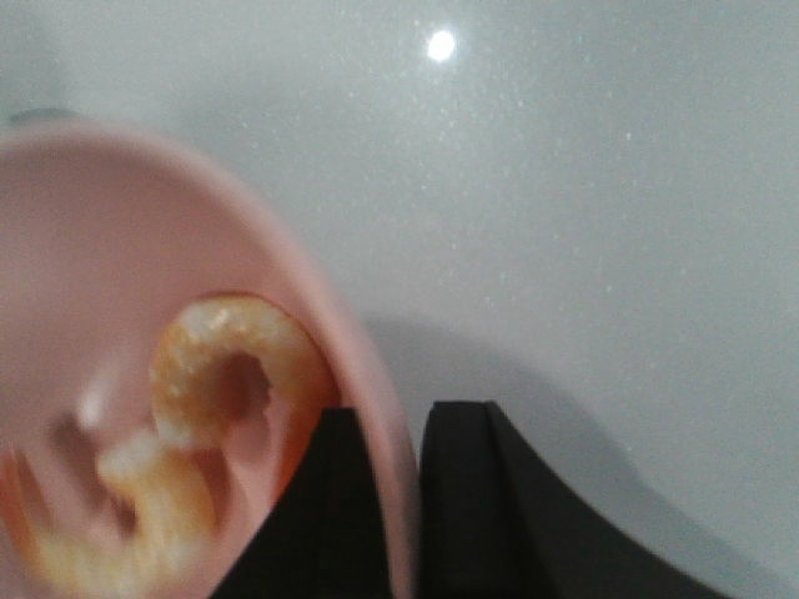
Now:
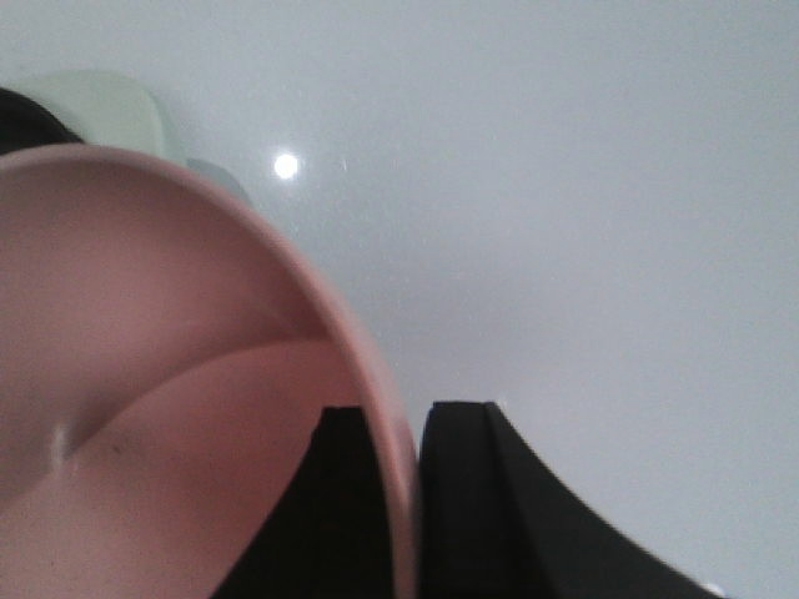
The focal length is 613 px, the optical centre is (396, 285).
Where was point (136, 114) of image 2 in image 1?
out of view
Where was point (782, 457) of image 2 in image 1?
out of view
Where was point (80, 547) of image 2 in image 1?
out of view
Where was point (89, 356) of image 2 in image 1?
out of view
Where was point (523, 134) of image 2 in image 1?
out of view
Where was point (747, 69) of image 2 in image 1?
out of view
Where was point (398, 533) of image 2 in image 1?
on the gripper
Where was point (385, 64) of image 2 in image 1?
out of view
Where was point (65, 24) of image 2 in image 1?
out of view
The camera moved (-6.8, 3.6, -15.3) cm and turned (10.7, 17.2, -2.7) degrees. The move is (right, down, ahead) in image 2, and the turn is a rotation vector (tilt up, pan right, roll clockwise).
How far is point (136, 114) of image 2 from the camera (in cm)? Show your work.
In image 1: out of view, so can't triangulate
Estimated depth ≈ 27.2 cm
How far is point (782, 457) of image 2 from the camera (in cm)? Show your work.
In image 1: out of view, so can't triangulate
Estimated depth ≈ 26.0 cm
